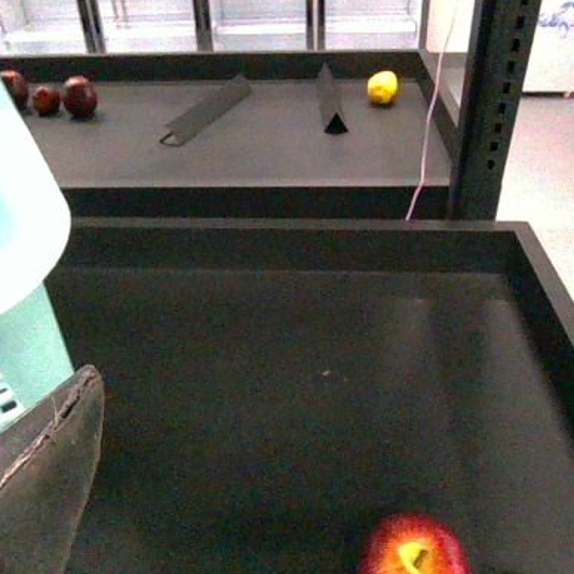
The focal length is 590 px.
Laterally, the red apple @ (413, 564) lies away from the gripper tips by 2.9 in right.
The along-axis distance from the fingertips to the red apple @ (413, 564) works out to 6.9 in.
